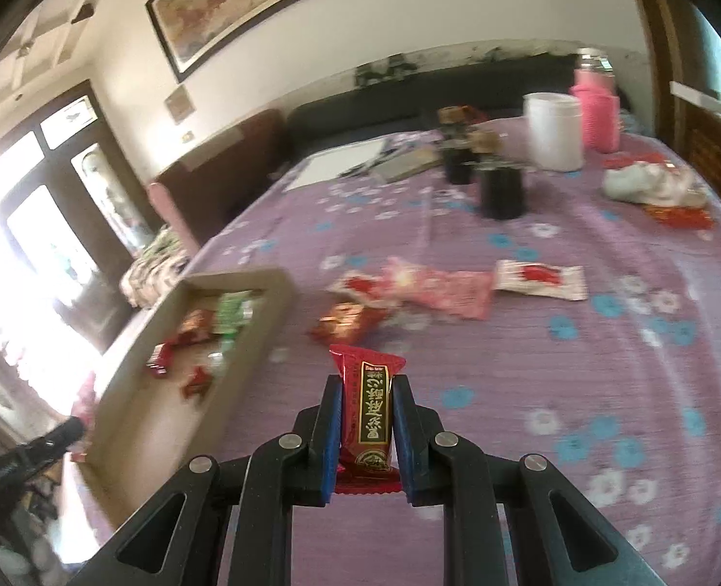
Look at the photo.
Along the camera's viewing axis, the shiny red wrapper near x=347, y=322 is 22.2 cm out.
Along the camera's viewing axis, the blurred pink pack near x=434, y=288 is 23.2 cm out.
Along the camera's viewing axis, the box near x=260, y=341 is 25.5 cm out.
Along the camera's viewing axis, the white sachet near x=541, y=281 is 20.4 cm out.
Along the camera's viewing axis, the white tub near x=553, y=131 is 29.2 cm out.
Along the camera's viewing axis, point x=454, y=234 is 29.2 cm out.
